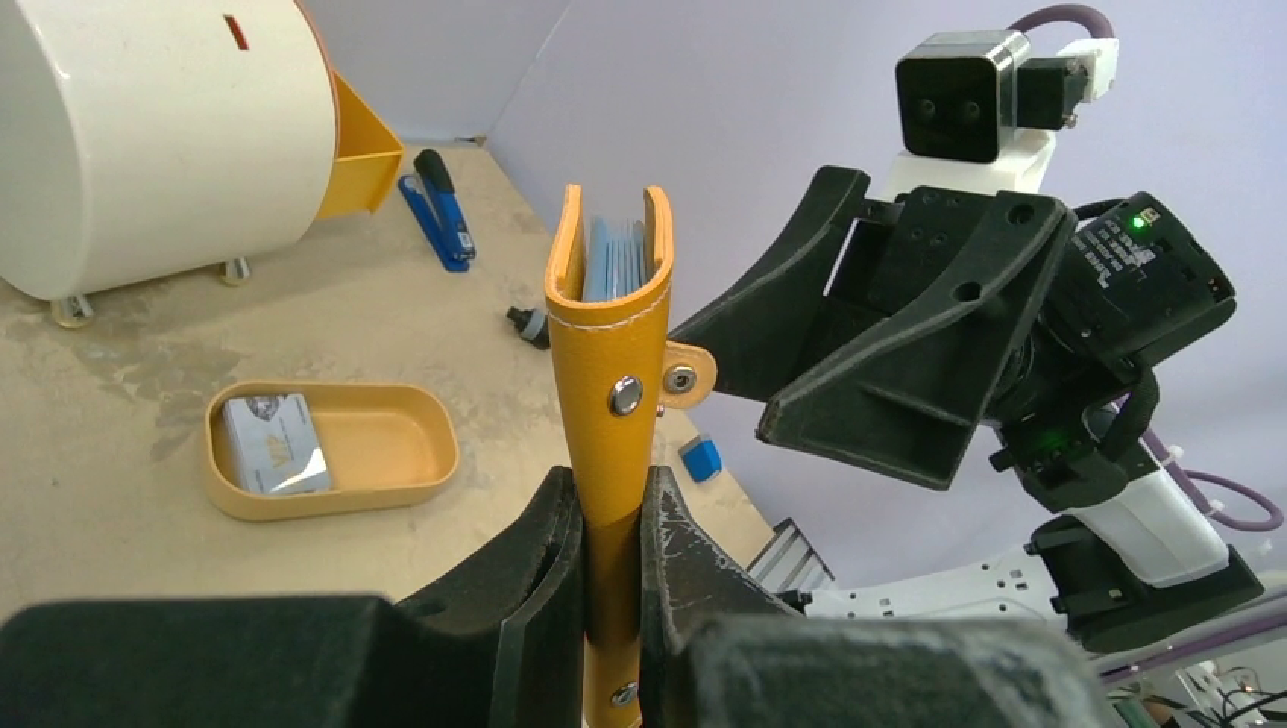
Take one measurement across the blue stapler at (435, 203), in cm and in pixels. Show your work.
Real span ≈ 14.7 cm
Edge pixels: (414, 162), (468, 269)
Span in pixels = sqrt((468 - 414)^2 + (269 - 162)^2) = 120 px
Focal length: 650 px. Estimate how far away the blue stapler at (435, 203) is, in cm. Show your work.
Distance from the camera = focal length * real span / span in pixels = 650 * 14.7 / 120 = 79.6 cm
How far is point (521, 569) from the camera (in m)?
0.085
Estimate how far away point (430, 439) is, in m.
0.604
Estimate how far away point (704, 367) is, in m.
0.223
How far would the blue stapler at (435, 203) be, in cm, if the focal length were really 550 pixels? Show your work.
Distance from the camera = focal length * real span / span in pixels = 550 * 14.7 / 120 = 67.4 cm
